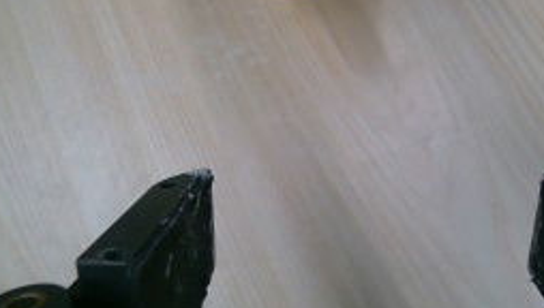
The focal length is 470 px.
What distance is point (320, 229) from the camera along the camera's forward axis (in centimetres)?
18.0

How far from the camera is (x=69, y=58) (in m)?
0.22

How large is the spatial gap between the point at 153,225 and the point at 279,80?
0.14 m

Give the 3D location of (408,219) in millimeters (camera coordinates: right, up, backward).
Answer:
(54, -26, -177)

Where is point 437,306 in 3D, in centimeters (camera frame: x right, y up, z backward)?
(6.2, -5.7, -16.6)

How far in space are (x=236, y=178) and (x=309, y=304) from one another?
57mm

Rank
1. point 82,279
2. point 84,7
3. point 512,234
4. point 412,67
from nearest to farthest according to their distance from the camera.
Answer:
point 82,279, point 512,234, point 412,67, point 84,7

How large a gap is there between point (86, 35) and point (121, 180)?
0.07m

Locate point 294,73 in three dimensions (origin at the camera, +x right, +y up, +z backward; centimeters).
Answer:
(1.0, 3.5, -20.2)

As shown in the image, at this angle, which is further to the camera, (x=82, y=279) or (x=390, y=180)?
(x=390, y=180)

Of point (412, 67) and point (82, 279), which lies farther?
point (412, 67)

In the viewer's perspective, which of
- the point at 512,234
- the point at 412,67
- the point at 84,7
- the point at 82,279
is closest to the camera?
the point at 82,279

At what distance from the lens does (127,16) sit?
22.0 cm

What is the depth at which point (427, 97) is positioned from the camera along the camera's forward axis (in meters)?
0.19

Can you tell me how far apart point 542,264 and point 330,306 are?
0.313ft

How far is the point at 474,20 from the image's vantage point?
200 millimetres

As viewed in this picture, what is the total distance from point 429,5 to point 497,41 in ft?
0.11

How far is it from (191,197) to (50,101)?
0.486 feet

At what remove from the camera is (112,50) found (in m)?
0.21

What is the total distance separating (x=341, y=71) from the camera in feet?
0.65

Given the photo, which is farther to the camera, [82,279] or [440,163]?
[440,163]

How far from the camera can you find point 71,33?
22.0cm

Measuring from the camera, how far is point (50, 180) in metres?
0.20
